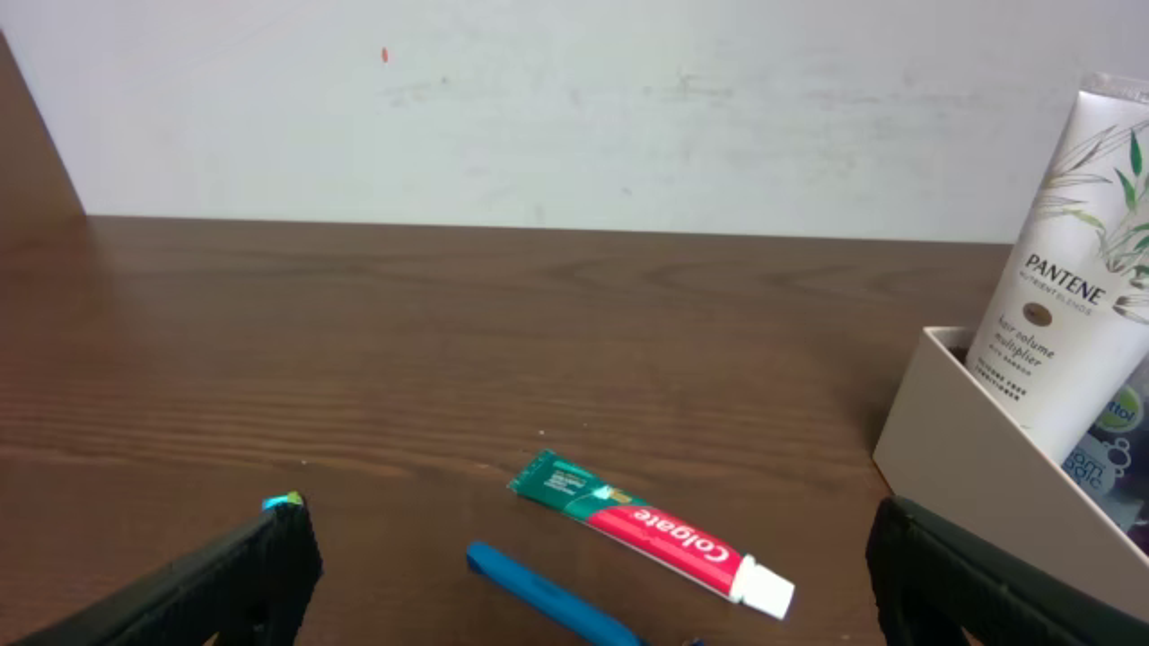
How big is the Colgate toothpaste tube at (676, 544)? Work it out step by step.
Actual span ≈ 14.4 cm
Endpoints: (526, 468), (789, 601)
Apparent span = √((789 - 526)² + (601 - 468)²) = 295 px
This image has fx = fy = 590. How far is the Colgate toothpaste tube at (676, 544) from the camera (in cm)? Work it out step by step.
Depth = focal length × actual span / apparent span = 590 × 14.4 / 295 = 28.8 cm
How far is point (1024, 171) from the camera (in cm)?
56.8
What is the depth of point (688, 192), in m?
0.591
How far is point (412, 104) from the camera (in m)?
0.553
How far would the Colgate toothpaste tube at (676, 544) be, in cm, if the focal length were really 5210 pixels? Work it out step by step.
Depth = focal length × actual span / apparent span = 5210 × 14.4 / 295 = 254.3 cm
